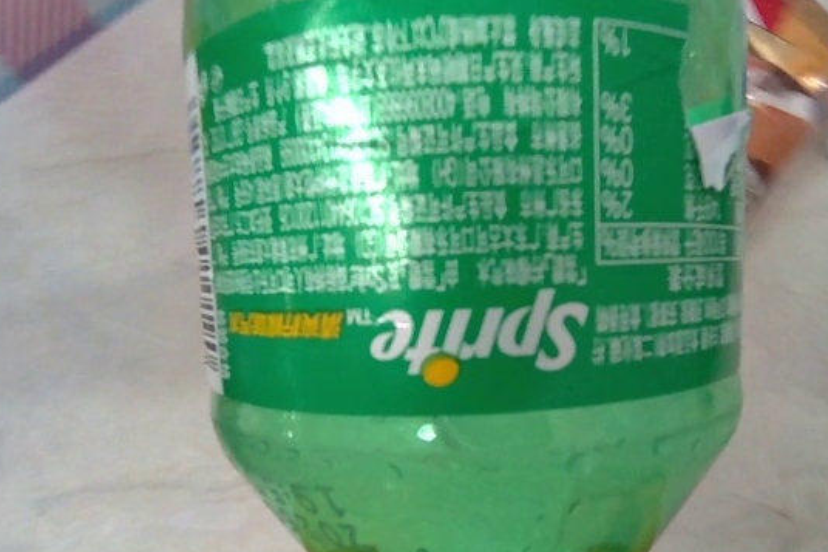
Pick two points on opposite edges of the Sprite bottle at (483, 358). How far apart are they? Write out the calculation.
Real size ≈ 6.1 cm
Endpoints: (209, 358), (739, 358)
Size in pixels = 739 - 209 = 530 px
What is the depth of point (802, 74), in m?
0.305
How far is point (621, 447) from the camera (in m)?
0.060
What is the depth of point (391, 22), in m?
0.053
